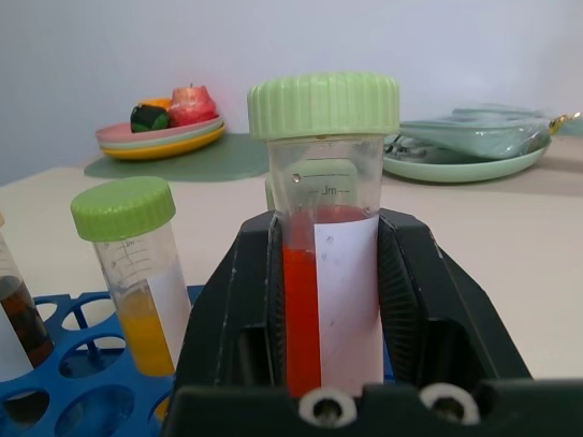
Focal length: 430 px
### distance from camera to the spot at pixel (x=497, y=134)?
39.8 cm.

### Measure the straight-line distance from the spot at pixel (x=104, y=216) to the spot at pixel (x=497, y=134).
37.8 cm.

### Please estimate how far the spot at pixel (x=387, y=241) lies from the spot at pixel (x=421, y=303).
2.3 cm.

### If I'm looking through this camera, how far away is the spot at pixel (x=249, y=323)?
6.8 cm.

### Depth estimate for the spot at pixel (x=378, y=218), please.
9.7 cm.

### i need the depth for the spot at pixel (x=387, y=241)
9.0 cm.

